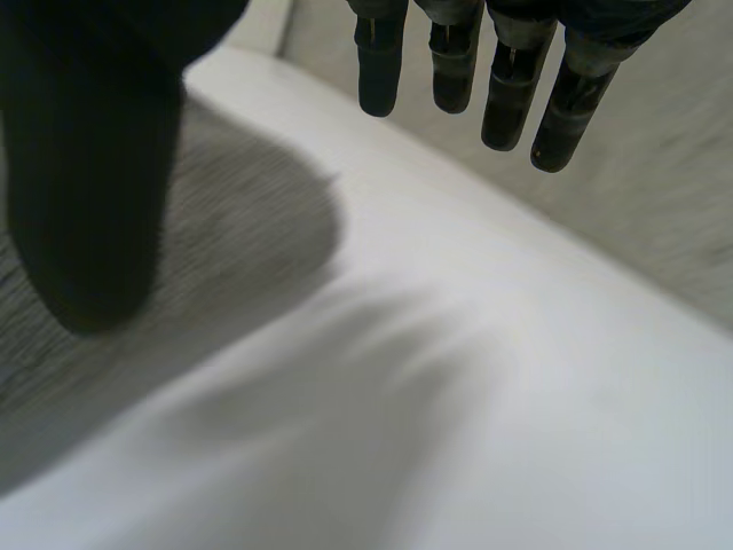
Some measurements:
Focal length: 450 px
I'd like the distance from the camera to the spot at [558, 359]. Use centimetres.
28.0
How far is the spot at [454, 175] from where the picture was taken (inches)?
24.2
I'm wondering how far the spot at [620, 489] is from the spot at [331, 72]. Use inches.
30.4
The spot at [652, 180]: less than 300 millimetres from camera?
No
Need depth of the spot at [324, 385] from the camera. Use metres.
0.191
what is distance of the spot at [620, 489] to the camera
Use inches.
7.9
